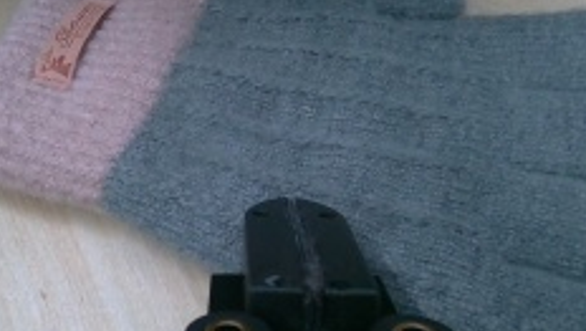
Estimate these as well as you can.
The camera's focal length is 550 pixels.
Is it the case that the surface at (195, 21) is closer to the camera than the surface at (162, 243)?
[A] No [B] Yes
A
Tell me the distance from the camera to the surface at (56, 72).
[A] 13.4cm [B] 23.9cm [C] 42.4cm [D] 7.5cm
A
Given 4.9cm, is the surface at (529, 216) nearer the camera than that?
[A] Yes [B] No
B
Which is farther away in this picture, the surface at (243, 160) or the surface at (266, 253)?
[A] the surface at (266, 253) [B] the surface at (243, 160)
B
